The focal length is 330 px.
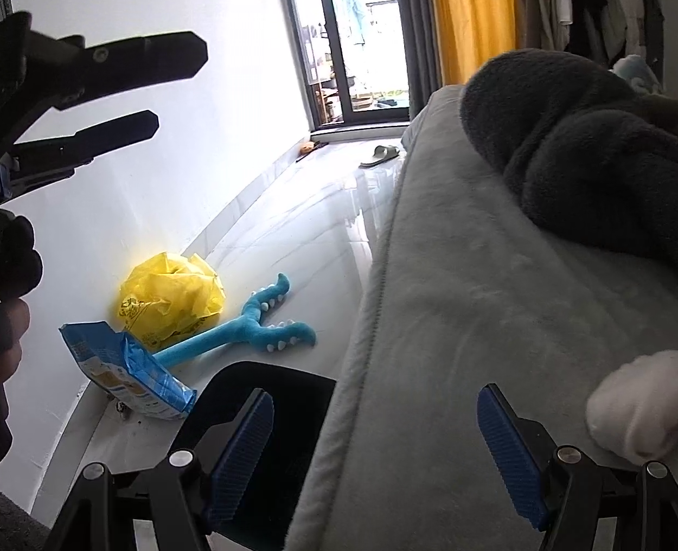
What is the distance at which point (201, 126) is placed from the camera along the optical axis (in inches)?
47.55

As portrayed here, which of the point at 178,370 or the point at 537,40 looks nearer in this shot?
the point at 178,370

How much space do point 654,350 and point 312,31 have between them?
243.5 centimetres

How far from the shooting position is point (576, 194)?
219 millimetres

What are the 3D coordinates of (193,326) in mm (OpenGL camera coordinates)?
(-437, -143, -919)

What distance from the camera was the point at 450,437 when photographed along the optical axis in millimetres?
140

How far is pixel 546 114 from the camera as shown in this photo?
0.25 meters

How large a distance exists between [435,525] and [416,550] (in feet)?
0.04

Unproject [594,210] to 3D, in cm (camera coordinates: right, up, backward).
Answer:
(21.6, 6.1, -22.1)

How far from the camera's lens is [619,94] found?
0.719 feet

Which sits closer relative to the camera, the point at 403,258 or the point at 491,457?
the point at 491,457

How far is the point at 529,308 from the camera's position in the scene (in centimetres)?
19.2

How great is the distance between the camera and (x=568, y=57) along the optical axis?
0.763ft

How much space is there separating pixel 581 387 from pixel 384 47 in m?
2.31

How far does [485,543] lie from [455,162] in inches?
16.79

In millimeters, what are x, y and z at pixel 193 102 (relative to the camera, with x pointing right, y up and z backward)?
(-608, 710, -1142)

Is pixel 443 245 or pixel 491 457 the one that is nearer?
pixel 491 457

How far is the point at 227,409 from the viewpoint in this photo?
41.6cm

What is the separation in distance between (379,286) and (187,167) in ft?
3.87

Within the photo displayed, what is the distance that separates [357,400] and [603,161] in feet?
0.84

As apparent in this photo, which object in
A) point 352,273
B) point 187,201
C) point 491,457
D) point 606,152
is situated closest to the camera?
point 491,457

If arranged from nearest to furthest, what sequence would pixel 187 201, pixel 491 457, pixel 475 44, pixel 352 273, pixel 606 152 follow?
pixel 491 457 < pixel 606 152 < pixel 352 273 < pixel 187 201 < pixel 475 44

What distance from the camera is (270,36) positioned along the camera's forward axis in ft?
5.19
